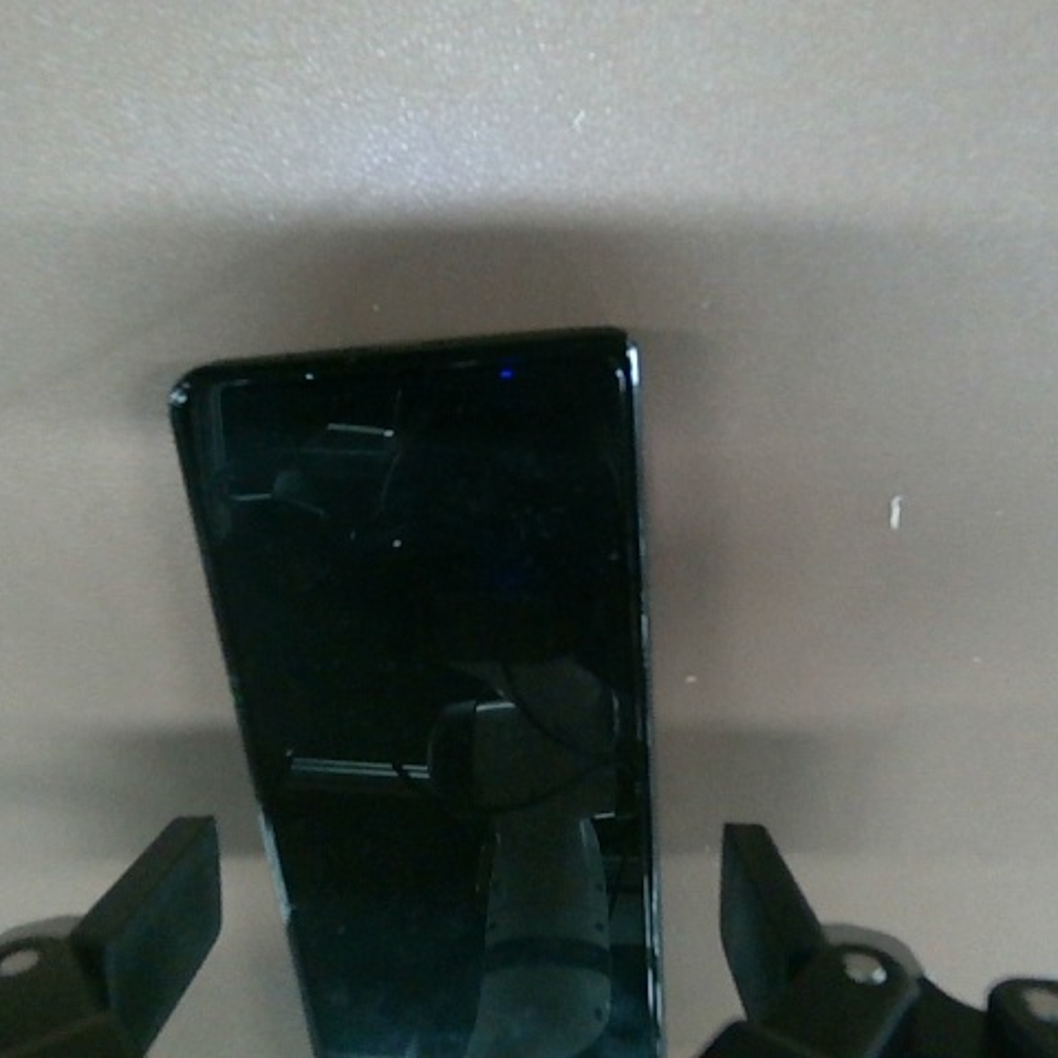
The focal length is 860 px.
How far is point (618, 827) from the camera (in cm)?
14.2
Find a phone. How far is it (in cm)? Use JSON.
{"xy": [419, 512], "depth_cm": 12.4}
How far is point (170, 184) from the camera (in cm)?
12.3
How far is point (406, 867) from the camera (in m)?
0.144
